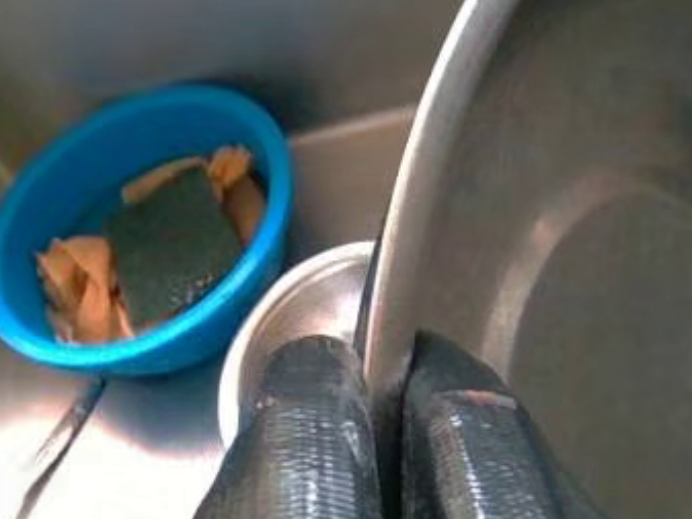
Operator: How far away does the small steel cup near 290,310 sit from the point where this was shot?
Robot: about 34.7 cm
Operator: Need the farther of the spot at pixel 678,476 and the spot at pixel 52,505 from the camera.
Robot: the spot at pixel 52,505
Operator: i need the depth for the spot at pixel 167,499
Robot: about 34.5 cm
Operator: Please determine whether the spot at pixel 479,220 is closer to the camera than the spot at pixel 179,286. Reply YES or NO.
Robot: YES
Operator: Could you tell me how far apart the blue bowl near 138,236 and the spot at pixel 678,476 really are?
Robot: about 30.4 cm
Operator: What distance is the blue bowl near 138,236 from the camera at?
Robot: about 41.0 cm
